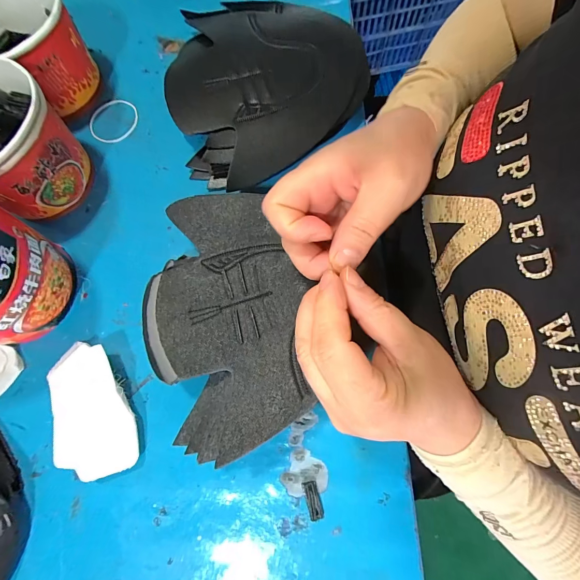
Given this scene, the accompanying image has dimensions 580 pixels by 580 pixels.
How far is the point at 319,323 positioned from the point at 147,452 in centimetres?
20.6

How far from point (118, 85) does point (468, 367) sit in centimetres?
45.2

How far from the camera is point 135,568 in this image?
9.37 inches

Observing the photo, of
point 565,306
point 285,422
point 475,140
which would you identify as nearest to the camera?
point 565,306

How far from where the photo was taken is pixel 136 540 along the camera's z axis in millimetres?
244

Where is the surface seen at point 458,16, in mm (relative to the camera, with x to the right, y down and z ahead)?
(138, -224, 255)

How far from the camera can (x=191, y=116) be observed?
29.3 cm

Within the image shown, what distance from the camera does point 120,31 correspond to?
37.9cm

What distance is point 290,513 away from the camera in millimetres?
245

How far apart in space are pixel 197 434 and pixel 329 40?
1.288 feet

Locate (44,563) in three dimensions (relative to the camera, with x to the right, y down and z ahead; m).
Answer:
(-0.191, 0.212, 0.242)

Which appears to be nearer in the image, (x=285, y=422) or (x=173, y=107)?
(x=285, y=422)

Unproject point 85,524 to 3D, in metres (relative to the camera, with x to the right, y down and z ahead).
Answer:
(-0.164, 0.188, 0.249)

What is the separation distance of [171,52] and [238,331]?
0.353 metres

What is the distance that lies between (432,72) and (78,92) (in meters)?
0.348

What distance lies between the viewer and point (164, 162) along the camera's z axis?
1.093ft

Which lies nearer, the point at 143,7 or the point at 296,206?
the point at 296,206

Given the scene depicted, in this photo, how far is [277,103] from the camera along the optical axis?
0.984ft

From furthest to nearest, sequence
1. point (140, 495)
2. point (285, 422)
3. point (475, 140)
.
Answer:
point (140, 495), point (285, 422), point (475, 140)

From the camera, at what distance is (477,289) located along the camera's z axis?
18.3cm

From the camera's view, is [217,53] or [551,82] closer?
[551,82]

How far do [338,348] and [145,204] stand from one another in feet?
0.900

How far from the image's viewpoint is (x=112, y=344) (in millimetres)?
285
